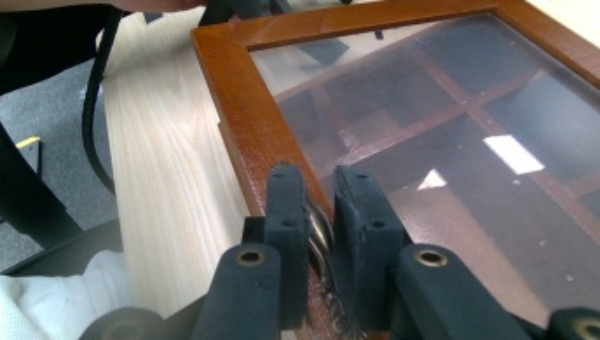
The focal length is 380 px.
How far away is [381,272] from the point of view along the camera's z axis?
0.262 ft

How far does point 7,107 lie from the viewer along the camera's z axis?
157.7 centimetres

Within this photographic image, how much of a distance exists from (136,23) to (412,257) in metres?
0.448

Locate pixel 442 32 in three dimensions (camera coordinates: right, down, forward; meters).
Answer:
(0.092, -0.089, 0.249)

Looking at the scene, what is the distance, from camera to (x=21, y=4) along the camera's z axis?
29.8 centimetres

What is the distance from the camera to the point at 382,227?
3.08 inches

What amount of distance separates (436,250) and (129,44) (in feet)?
1.380

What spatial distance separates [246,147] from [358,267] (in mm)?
101

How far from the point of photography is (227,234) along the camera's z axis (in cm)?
25.2

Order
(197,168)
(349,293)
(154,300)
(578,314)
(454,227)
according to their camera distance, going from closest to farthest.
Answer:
(578,314), (349,293), (454,227), (154,300), (197,168)

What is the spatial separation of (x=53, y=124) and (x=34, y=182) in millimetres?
1247

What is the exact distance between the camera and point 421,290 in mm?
64

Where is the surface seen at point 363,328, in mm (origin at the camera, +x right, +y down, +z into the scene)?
(14, 35, 83)

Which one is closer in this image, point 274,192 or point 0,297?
point 274,192

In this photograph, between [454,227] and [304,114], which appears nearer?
[454,227]

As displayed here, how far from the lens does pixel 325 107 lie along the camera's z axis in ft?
0.661

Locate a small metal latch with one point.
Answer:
(321, 236)

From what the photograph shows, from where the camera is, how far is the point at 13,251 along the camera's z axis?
1.152 meters
